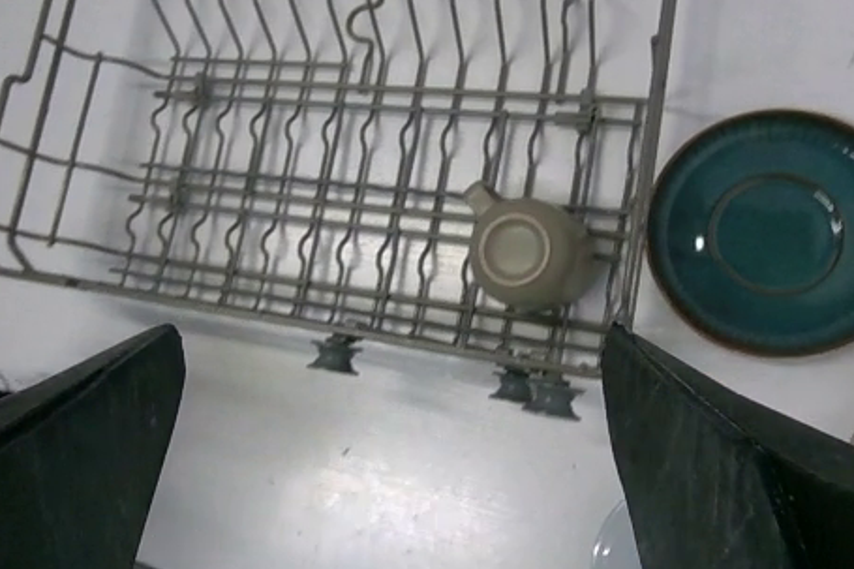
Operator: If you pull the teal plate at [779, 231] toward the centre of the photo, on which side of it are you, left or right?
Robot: Left
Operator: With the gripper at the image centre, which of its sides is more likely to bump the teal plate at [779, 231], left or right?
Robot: Right
